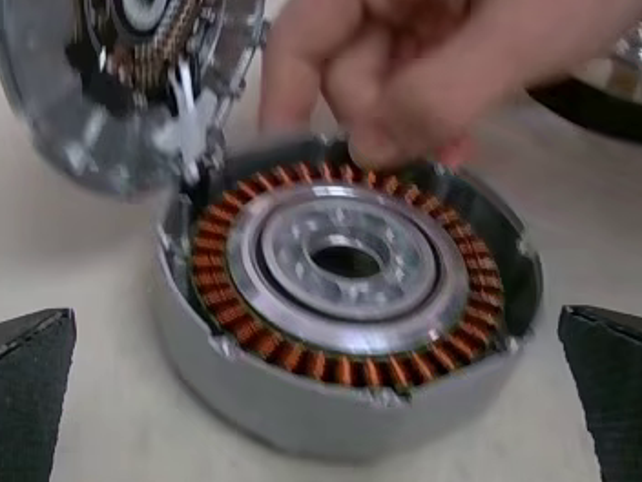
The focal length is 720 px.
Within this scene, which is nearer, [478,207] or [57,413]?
[57,413]

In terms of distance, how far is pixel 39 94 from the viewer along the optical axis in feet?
0.489

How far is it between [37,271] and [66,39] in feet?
0.215

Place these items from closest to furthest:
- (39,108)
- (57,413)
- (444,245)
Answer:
(57,413)
(39,108)
(444,245)

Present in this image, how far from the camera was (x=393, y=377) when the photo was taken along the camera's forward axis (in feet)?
0.518

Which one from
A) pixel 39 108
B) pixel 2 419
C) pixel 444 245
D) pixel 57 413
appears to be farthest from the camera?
pixel 444 245

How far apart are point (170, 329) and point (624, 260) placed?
0.150 metres

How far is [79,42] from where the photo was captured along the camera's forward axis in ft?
0.514

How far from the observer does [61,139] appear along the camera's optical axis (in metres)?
0.157

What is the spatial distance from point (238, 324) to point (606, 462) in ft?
0.283

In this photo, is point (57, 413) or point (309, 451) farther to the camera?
point (309, 451)

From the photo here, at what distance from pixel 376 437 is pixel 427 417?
0.040 feet

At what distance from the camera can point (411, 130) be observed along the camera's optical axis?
18.9 cm

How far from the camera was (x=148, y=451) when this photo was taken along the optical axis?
156 millimetres

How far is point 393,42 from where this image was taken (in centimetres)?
20.3

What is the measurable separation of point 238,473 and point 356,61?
114 millimetres

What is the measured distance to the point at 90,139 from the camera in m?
0.165

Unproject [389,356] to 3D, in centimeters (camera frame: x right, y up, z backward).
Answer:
(1.5, -2.6, -16.1)

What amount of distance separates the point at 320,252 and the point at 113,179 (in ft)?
0.179

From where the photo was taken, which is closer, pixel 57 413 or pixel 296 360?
pixel 57 413

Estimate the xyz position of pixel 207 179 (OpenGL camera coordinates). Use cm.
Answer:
(-3.1, 1.6, -19.1)

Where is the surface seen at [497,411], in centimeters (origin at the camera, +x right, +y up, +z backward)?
(4.3, -4.3, -18.4)

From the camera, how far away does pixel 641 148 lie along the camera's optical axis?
0.292 m
